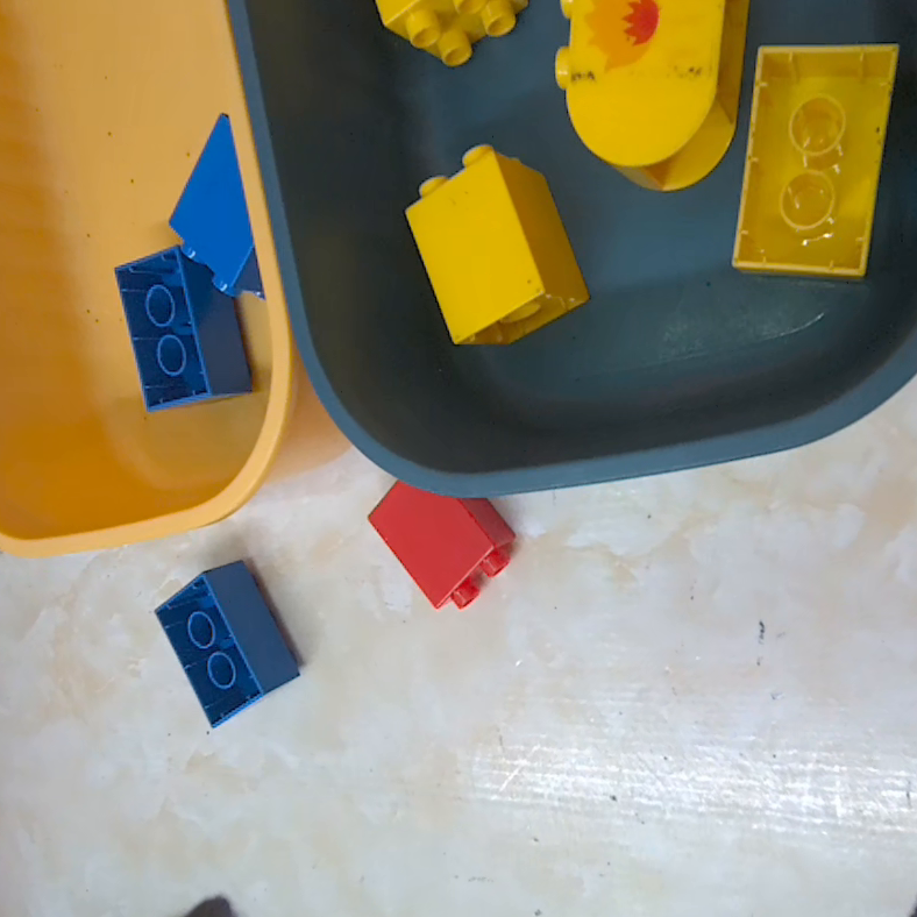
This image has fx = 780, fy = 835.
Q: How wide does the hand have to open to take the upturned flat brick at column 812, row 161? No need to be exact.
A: 31 millimeters.
